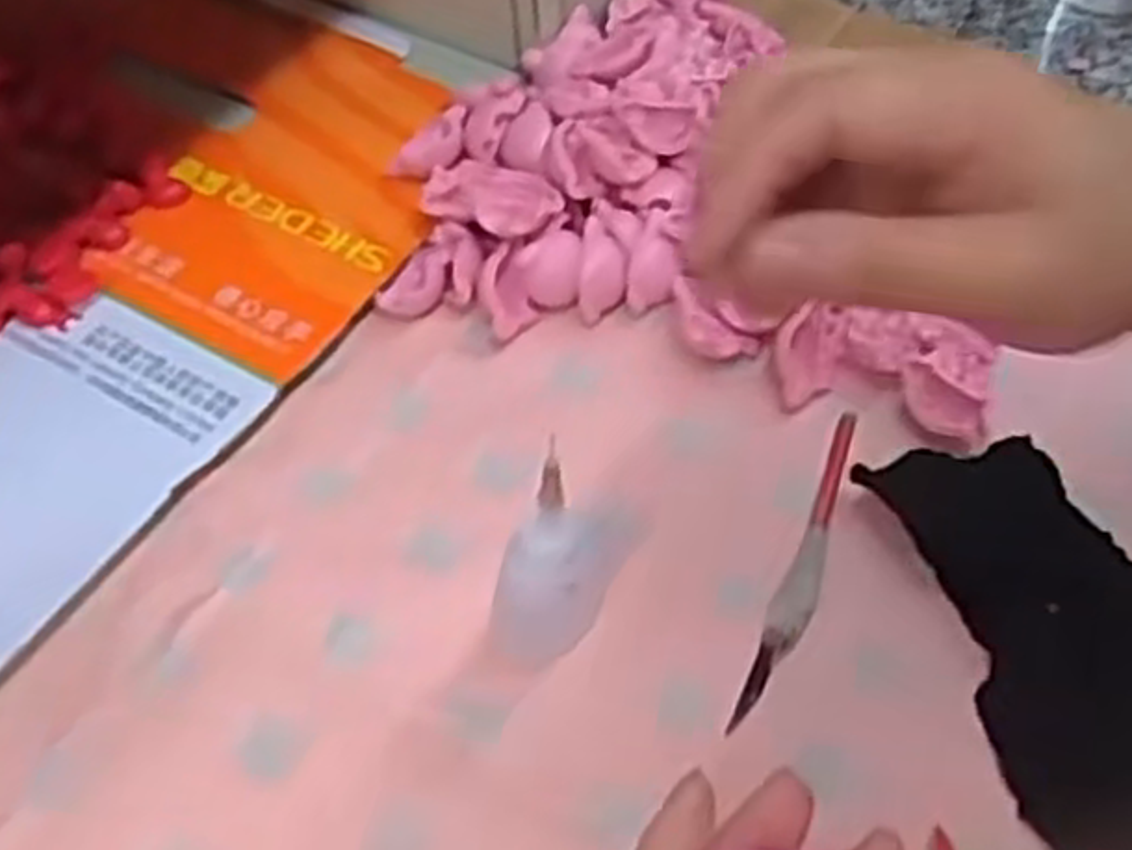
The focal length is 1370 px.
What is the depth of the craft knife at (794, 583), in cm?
43.3
